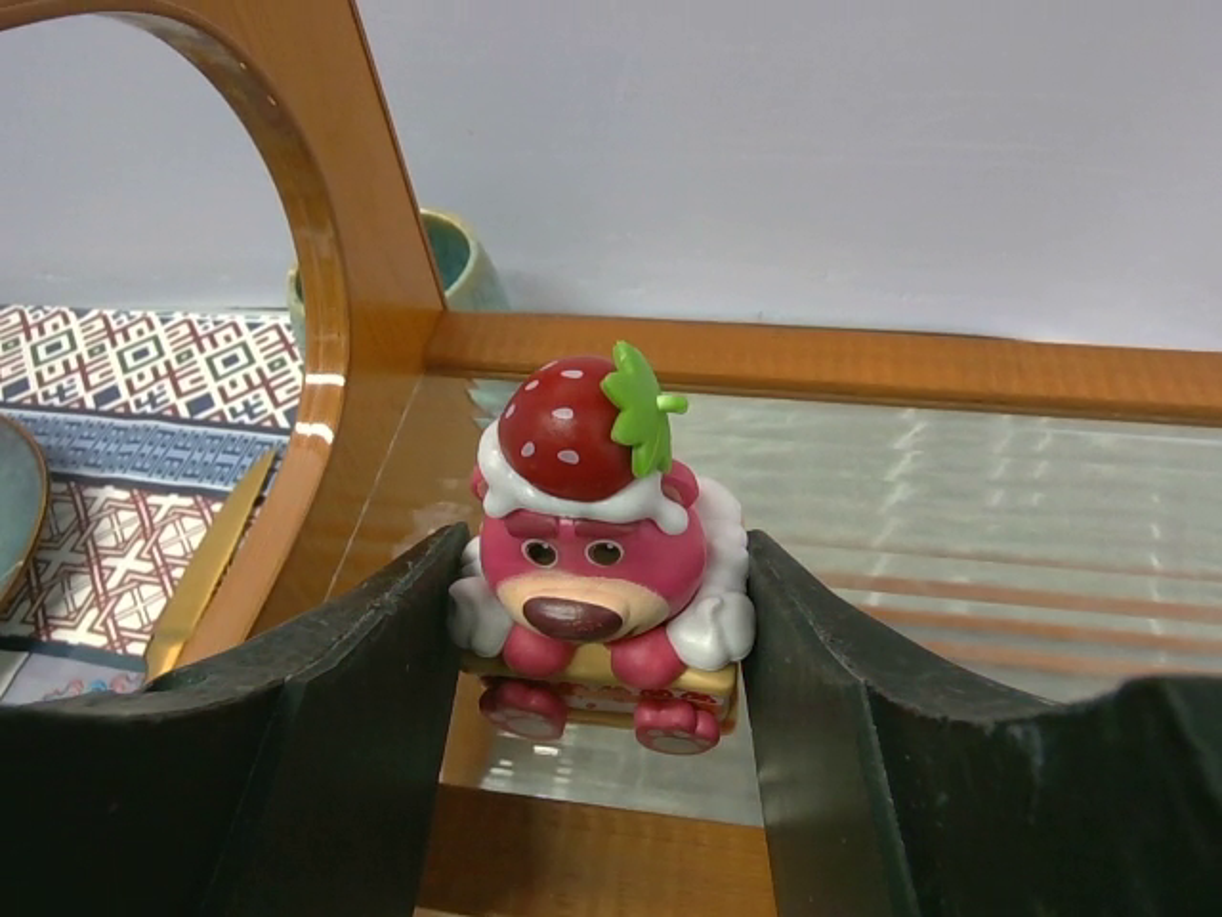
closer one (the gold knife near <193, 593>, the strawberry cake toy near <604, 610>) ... The strawberry cake toy.
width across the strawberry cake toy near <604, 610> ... 2 inches.
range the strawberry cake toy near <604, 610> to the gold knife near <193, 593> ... 12 inches.
